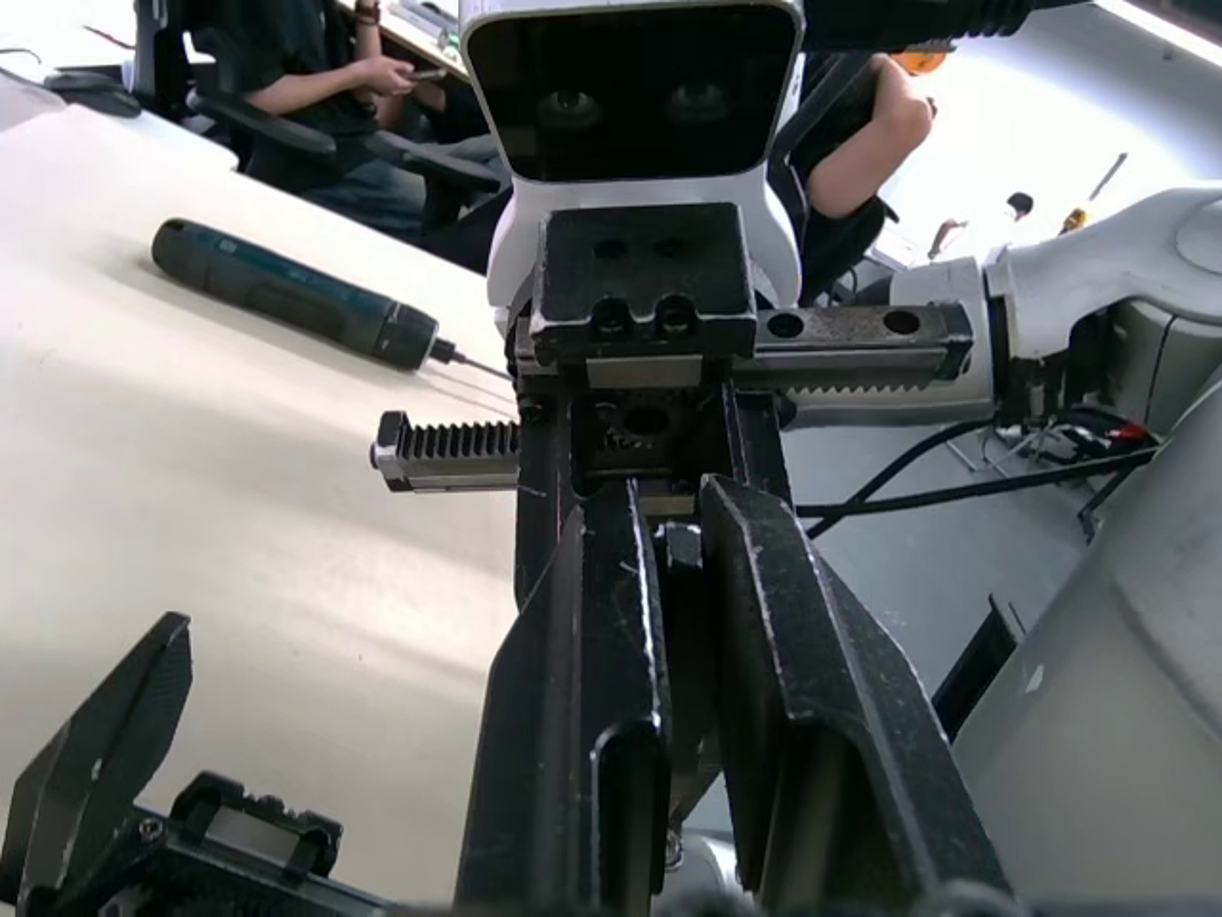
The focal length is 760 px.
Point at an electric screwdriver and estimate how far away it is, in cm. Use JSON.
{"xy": [289, 287], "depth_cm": 44.5}
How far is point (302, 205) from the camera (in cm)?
61.1
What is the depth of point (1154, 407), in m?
0.255
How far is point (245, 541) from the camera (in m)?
0.307
